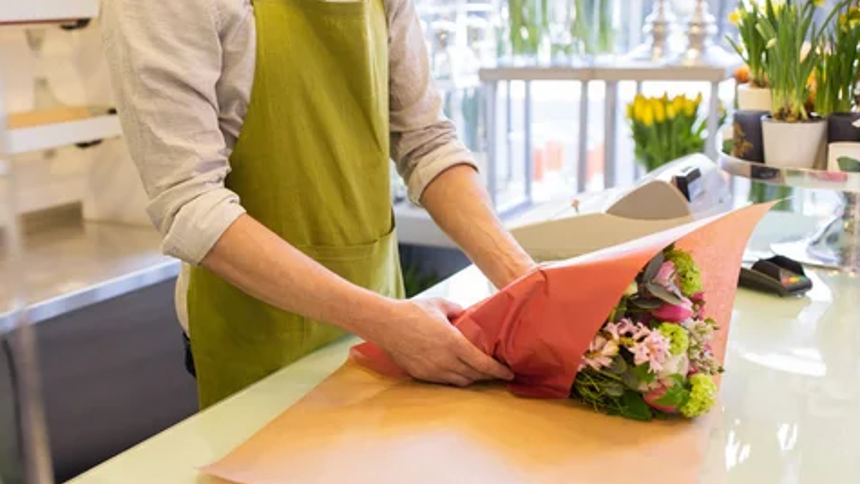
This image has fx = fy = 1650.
(1) Check whether the bouquet of flowers measures more than 1.4 ft from side to side. Yes or no?
Solution: No
(2) Measure the bouquet of flowers near (654,347) to the black object on counter near (777,278), straight line. Give it in feet. No need to be exact. Answer in a sentence.
Solution: A straight line from the bouquet of flowers near (654,347) to the black object on counter near (777,278) would be 2 ft long.
(3) What's the range from the camera to the bouquet of flowers, in feet? No need to be exact. Answer in a sentence.
Solution: In this image, the depth of the bouquet of flowers is roughly 6 ft.
